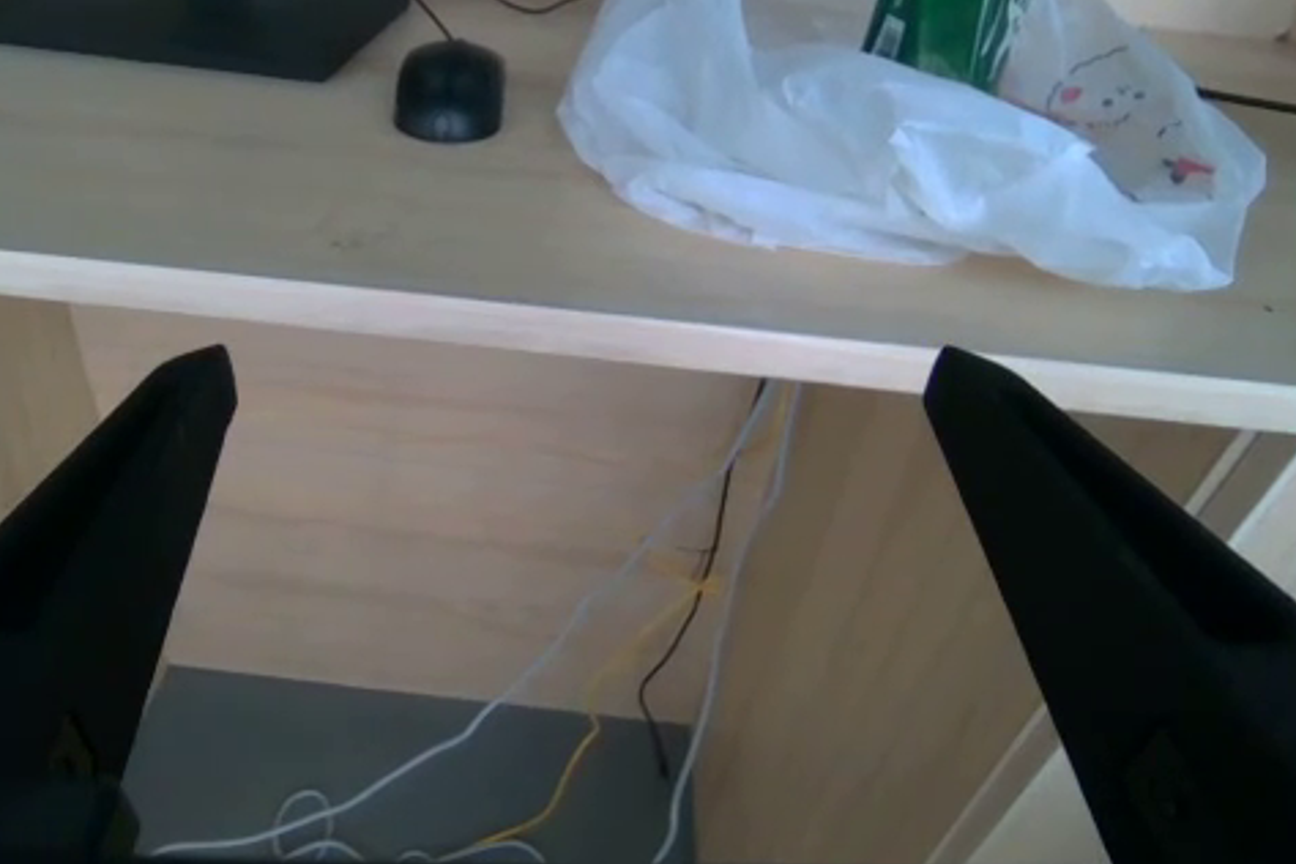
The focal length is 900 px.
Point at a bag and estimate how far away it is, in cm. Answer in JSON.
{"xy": [775, 138], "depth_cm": 32.6}
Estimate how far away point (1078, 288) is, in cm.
33.2
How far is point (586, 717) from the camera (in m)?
1.147
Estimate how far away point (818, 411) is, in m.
0.752
